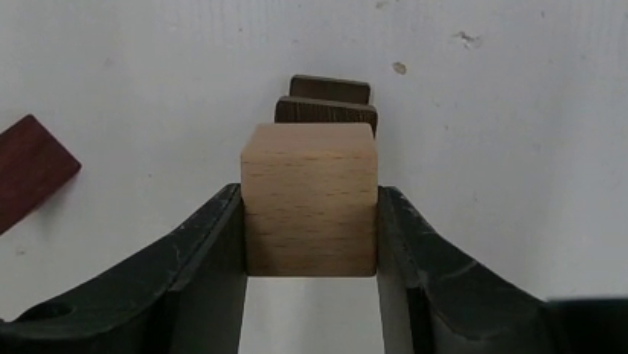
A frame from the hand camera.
Question: what's the real distance the pale tan cube at pixel (310, 199) to the dark brown block at pixel (330, 109)
Answer: 0.06 metres

Question: Of the dark brown block and the pale tan cube, which has the smaller depth?
Answer: The pale tan cube

Question: Can I get the width of the pale tan cube?
Answer: 0.03 metres

